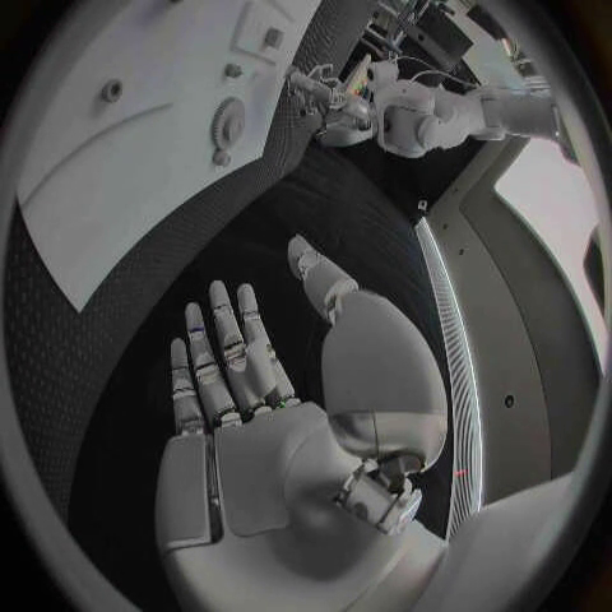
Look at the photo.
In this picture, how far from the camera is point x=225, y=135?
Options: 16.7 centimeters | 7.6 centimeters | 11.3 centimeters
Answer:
16.7 centimeters
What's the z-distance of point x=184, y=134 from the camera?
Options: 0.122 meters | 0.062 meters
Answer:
0.122 meters
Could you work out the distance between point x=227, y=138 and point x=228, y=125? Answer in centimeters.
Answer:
1.5 centimeters.
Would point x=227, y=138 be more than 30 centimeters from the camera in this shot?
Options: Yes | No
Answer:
No
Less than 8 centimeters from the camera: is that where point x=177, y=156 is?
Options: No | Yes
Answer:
No
